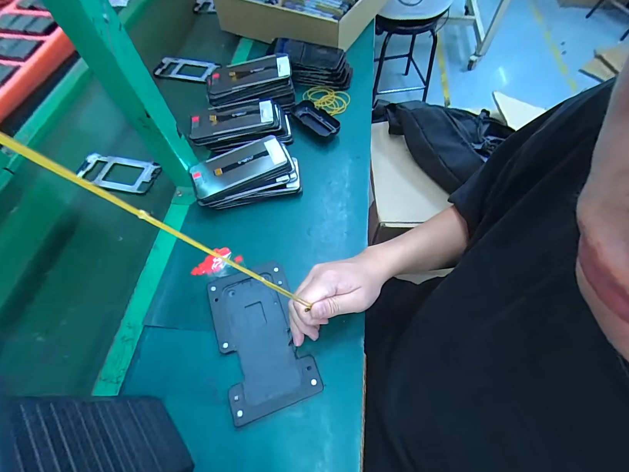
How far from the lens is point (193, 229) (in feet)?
1.53

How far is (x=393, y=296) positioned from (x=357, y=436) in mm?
209

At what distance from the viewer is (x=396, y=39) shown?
1797mm

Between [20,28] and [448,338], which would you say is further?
[20,28]

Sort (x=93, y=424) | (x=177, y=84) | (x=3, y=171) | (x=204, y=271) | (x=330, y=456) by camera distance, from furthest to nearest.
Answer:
(x=177, y=84) → (x=3, y=171) → (x=204, y=271) → (x=330, y=456) → (x=93, y=424)

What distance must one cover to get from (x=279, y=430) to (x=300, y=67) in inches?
25.79

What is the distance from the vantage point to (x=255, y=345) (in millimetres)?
386

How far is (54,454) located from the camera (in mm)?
191

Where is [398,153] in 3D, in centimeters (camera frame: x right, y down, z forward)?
(18.1, -17.9, 62.3)

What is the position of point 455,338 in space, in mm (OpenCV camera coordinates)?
(158, 115, 323)

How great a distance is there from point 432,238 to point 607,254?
0.35 meters

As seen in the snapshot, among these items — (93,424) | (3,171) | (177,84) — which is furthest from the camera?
(177,84)

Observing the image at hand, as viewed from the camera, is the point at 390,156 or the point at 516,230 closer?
the point at 516,230

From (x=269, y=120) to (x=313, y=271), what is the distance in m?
0.33

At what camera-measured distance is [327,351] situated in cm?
38.4

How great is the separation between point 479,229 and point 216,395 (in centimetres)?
38.4

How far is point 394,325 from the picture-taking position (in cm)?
45.2

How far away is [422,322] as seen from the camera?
393 millimetres

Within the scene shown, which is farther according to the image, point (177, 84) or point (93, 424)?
point (177, 84)

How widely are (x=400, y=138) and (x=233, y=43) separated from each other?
2.029 feet

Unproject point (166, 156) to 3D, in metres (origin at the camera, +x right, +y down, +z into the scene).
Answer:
(-0.237, -0.127, 0.461)

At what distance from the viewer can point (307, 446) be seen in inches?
13.40

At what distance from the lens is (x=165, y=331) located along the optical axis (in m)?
0.40
